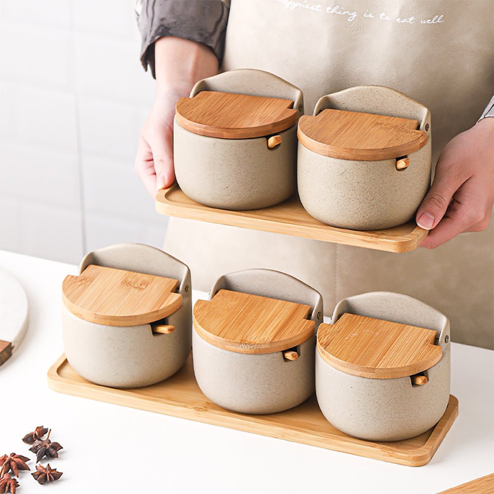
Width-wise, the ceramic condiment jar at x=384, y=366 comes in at 10 centimetres.
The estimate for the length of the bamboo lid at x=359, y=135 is 10 centimetres.
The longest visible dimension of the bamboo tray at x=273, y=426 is 32 centimetres.
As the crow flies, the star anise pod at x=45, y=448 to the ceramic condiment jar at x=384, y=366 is 27 centimetres.
